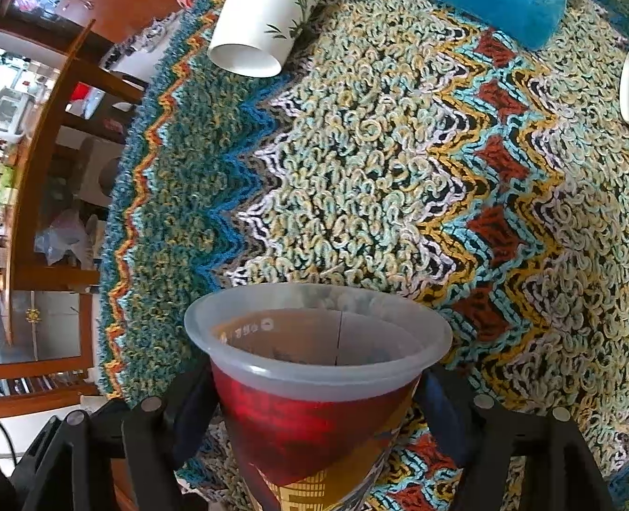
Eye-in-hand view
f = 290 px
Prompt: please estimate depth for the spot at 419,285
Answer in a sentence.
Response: The photo places the spot at 419,285 at a depth of 127 mm.

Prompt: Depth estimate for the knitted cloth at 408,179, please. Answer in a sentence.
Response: The camera is separated from the knitted cloth at 408,179 by 134 mm.

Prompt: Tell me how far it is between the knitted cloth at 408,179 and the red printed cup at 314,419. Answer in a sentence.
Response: The actual distance between the knitted cloth at 408,179 and the red printed cup at 314,419 is close to 114 mm.

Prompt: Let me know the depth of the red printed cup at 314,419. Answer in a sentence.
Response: Measured from the camera, the red printed cup at 314,419 is 66 mm away.

